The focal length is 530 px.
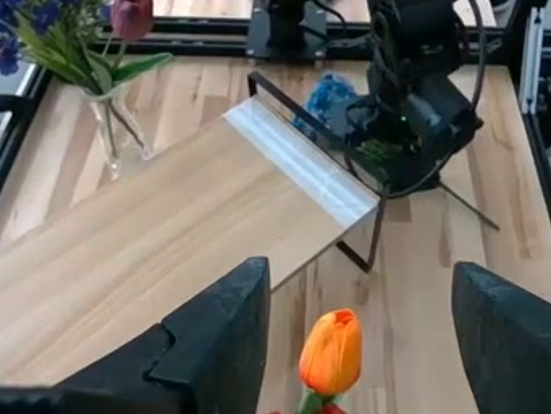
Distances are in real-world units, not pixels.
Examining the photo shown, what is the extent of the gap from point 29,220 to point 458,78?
653mm

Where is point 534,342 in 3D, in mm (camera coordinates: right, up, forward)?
(37, -19, 71)

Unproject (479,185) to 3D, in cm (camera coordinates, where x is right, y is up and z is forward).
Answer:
(27.9, 3.0, 69.3)

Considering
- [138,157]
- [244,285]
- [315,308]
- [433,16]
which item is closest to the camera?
[244,285]

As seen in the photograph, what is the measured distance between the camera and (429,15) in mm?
474

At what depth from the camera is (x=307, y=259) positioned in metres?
0.477

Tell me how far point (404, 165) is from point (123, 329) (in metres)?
0.356

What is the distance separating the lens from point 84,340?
444mm

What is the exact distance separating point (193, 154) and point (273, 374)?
9.82 inches

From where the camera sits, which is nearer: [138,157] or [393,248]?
[393,248]

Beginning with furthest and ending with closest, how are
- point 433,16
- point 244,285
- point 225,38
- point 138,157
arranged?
point 225,38 > point 138,157 > point 433,16 > point 244,285

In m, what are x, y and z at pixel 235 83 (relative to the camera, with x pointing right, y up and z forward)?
(-0.061, 0.193, 0.819)

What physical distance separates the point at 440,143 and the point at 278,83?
14.66 inches

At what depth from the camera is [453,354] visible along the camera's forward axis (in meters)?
0.567

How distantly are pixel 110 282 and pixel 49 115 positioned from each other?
1.378 feet

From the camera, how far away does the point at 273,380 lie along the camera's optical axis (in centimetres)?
56.4

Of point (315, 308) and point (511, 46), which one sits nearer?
point (315, 308)

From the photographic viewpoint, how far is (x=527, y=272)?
617mm

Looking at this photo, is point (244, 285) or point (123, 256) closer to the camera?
point (244, 285)

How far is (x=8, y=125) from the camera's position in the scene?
0.762m

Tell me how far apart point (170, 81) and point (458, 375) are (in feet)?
1.932

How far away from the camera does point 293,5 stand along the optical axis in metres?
0.763

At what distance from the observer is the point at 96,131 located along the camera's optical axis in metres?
0.771
